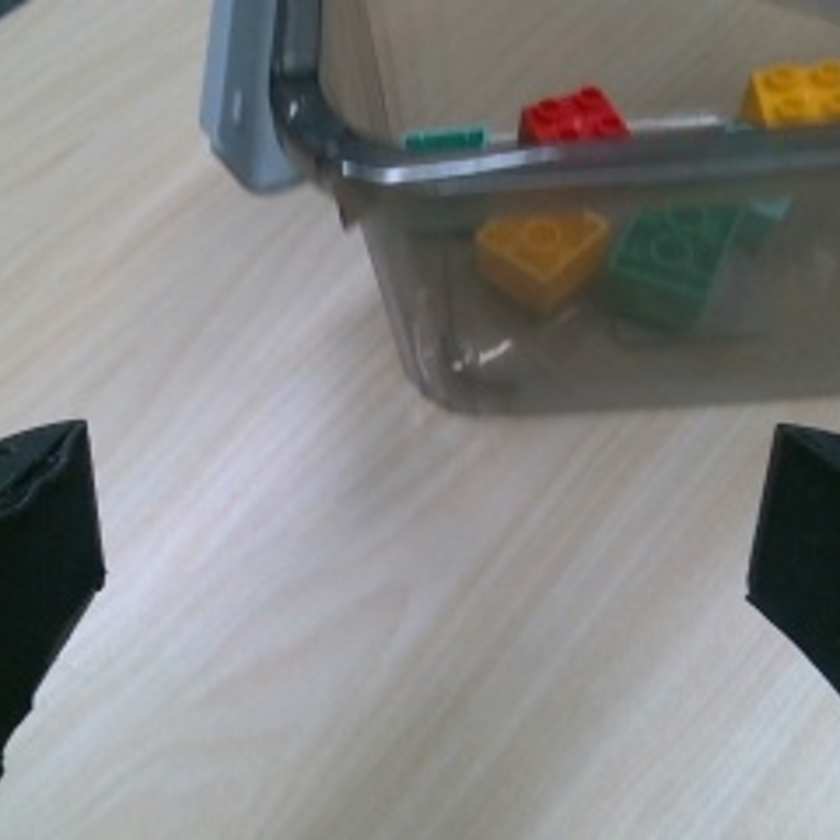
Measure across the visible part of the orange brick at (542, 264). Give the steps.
True span ≈ 2.6 cm
Edge pixels: (481, 264), (600, 264)
Apparent span = 600 - 481 = 119 px
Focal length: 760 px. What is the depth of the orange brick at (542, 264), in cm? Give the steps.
Distance = focal length × true span / apparent span = 760 × 2.6 / 119 = 16.6 cm
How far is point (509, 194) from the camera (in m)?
0.14
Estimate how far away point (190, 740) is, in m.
0.22
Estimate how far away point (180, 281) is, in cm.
29.9
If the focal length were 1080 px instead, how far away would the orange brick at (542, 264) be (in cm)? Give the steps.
Distance = focal length × true span / apparent span = 1080 × 2.6 / 119 = 23.6 cm
